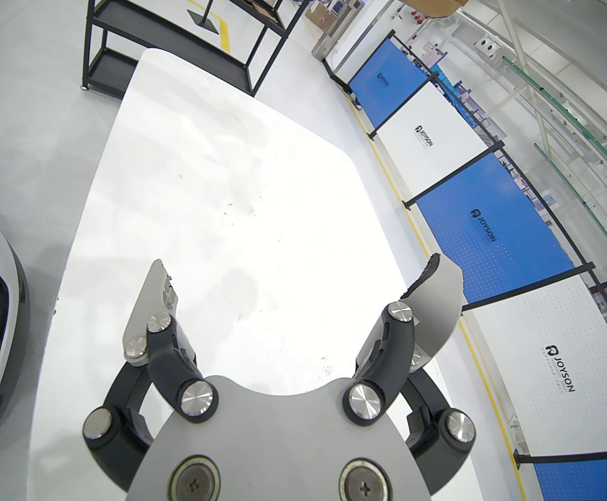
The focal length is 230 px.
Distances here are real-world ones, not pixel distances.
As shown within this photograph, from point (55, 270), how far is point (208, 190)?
67.7cm

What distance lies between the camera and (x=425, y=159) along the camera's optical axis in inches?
110.47

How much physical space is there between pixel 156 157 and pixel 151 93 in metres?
0.139

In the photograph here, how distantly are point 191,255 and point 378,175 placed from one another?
9.486 feet

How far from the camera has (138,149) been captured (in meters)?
0.294

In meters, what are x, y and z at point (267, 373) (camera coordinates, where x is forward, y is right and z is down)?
(0.252, -0.017, 0.137)

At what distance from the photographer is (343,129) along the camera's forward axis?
8.814 ft

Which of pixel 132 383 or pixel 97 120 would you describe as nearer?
pixel 132 383

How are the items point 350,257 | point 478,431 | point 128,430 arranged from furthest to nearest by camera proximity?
point 478,431 → point 350,257 → point 128,430

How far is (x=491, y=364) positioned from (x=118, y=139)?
10.504ft

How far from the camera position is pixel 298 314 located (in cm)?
31.1

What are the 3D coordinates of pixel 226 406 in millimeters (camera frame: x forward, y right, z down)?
(60, -15, 41)

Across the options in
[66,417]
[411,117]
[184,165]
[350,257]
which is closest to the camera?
[66,417]

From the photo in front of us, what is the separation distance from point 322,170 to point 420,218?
2746 mm

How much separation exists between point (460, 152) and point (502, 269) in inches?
55.02

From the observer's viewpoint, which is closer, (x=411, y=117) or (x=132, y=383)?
(x=132, y=383)

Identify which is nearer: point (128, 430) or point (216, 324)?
point (128, 430)

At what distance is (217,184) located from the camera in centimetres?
33.9

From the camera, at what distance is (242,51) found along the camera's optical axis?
1.668 metres

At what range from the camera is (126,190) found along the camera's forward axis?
0.262m

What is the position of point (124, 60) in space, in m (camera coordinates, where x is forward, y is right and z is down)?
(1.047, -0.749, -0.917)

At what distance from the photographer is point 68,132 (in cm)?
85.8

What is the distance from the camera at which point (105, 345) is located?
190 millimetres
